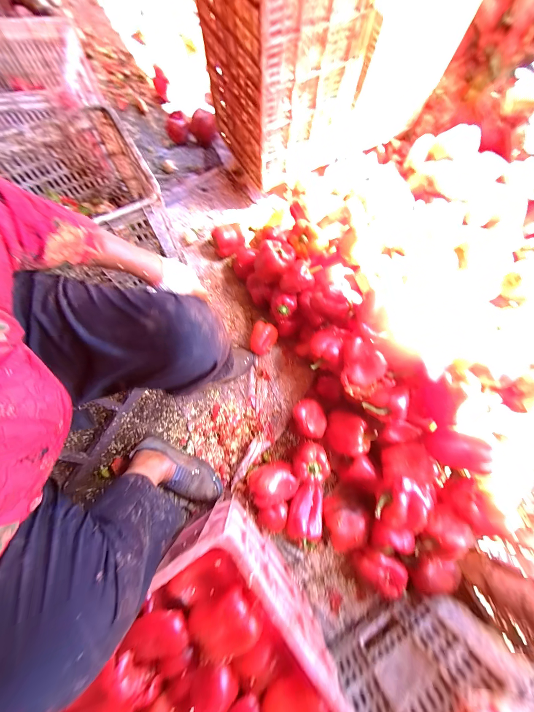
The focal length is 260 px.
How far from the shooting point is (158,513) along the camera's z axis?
465 mm

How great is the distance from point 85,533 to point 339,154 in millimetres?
1183

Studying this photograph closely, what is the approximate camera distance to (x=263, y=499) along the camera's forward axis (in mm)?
603

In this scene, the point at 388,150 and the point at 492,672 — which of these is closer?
the point at 492,672

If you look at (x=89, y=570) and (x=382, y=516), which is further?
(x=382, y=516)

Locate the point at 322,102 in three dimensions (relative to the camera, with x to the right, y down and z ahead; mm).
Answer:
(152, -692, 709)

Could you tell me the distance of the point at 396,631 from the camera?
1.792 ft

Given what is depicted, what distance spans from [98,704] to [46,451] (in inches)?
16.25

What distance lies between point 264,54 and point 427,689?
1235 mm

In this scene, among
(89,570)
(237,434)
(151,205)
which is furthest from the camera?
(237,434)

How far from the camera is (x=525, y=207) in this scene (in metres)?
0.81

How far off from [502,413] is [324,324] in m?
0.47

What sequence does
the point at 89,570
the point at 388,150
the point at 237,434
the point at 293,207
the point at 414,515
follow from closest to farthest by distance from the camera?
the point at 89,570 → the point at 414,515 → the point at 237,434 → the point at 293,207 → the point at 388,150

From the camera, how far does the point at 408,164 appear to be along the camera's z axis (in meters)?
0.89

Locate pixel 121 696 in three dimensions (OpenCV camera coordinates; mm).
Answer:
(-207, 485, 369)

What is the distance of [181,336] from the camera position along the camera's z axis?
0.981ft

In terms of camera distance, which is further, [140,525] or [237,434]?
[237,434]

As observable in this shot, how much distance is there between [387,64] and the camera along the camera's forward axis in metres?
0.73

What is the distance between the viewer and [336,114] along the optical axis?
0.77 meters

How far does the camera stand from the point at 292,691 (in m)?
0.38

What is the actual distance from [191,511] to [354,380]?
513 millimetres

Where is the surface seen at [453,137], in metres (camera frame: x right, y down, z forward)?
(0.587, -0.689, 0.817)

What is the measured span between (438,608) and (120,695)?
59.6 centimetres
